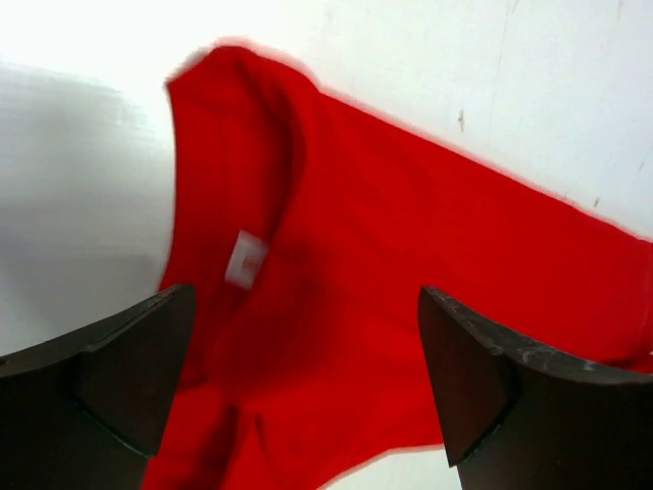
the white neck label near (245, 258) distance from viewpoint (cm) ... 19.9
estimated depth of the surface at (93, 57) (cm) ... 14.7
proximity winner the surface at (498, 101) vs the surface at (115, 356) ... surface at (115, 356)
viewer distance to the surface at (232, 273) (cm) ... 19.8
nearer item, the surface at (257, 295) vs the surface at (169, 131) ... surface at (169, 131)
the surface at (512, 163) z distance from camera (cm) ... 28.6
